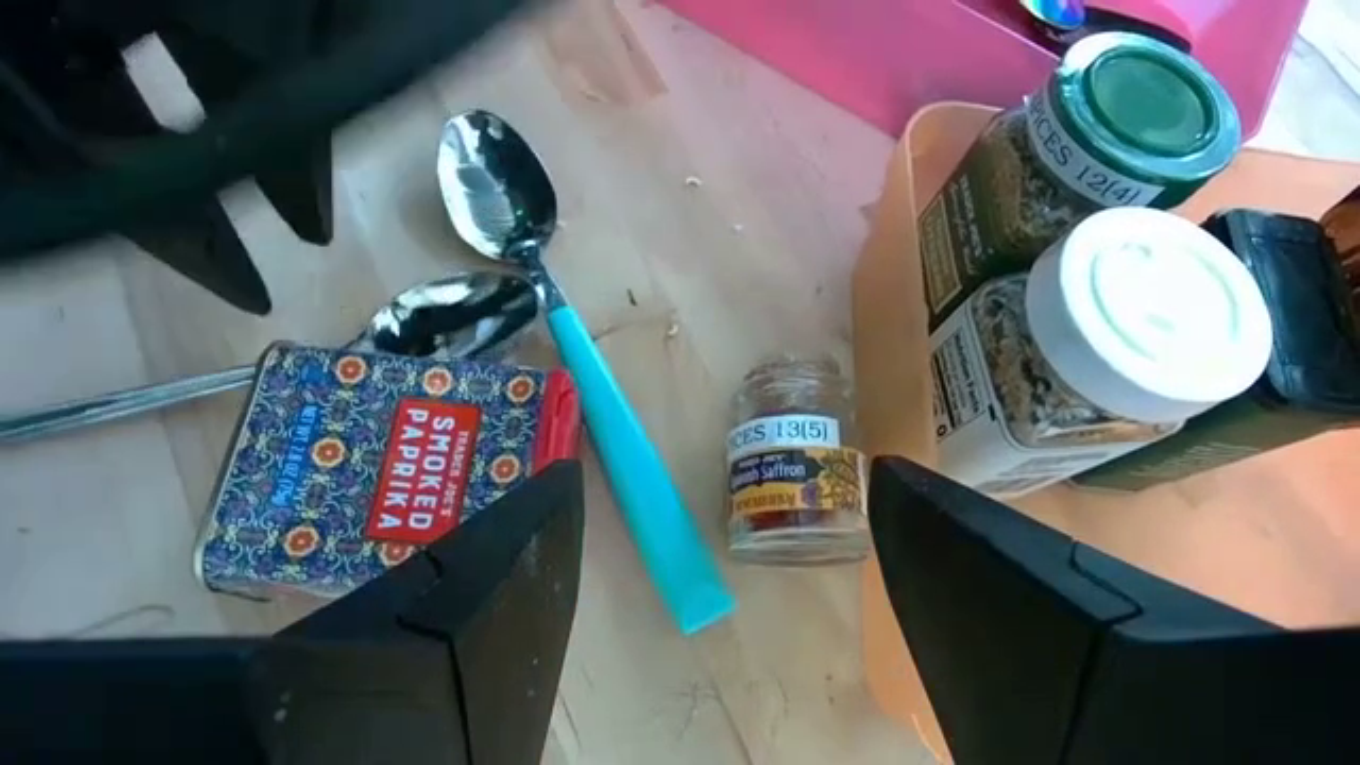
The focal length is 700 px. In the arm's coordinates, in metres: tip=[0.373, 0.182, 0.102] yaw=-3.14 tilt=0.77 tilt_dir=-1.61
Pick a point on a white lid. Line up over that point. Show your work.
White lid: at (1144, 304)
Where the gripper would land: (706, 585)
Error right in the image ≈ 0.081 m
Error up in the image ≈ 0.043 m
Image right, in the arm's axes = (cos(yaw), sin(yaw)) = (cos(-3.14), sin(-3.14)) = (-1.000, -0.002)
Image up, in the arm's axes = (-sin(yaw), cos(yaw)) = (0.002, -1.000)
Move = error right × image right + error up × image up = 0.081 × (-1.000, -0.002) + 0.043 × (0.002, -1.000) = (-0.081, -0.043) m
New position = tip + move = (0.373, 0.182) + (-0.081, -0.043) = (0.292, 0.139) m
Length of the move = √((-0.081)² + (-0.043)²) = 0.092 m
Lined up to begin with (within 0.02 m)? 0.092 ≥ 0.02, so no
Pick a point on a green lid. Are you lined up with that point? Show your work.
Green lid: at (1144, 109)
Where the gripper would land: (706, 585)
Error right in the image ≈ 0.095 m
Error up in the image ≈ 0.095 m
Image right, in the arm's axes = (cos(yaw), sin(yaw)) = (cos(-3.14), sin(-3.14)) = (-1.000, -0.002)
Image up, in the arm's axes = (-sin(yaw), cos(yaw)) = (0.002, -1.000)
Move = error right × image right + error up × image up = 0.095 × (-1.000, -0.002) + 0.095 × (0.002, -1.000) = (-0.095, -0.095) m
New position = tip + move = (0.373, 0.182) + (-0.095, -0.095) = (0.278, 0.087) m
Length of the move = √((-0.095)² + (-0.095)²) = 0.134 m
Lined up (within 0.02 m)? 0.134 ≥ 0.02, so no
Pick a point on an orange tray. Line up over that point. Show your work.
Orange tray: at (1244, 532)
Where the gripper would land: (706, 585)
Error right in the image ≈ 0.188 m
Error up in the image ≈ 0.022 m
Image right, in the arm's axes = (cos(yaw), sin(yaw)) = (cos(-3.14), sin(-3.14)) = (-1.000, -0.002)
Image up, in the arm's axes = (-sin(yaw), cos(yaw)) = (0.002, -1.000)
Move = error right × image right + error up × image up = 0.188 × (-1.000, -0.002) + 0.022 × (0.002, -1.000) = (-0.188, -0.022) m
New position = tip + move = (0.373, 0.182) + (-0.188, -0.022) = (0.185, 0.160) m
Length of the move = √((-0.188)² + (-0.022)²) = 0.189 m
Lined up to begin with (within 0.02 m)? 0.189 ≥ 0.02, so no
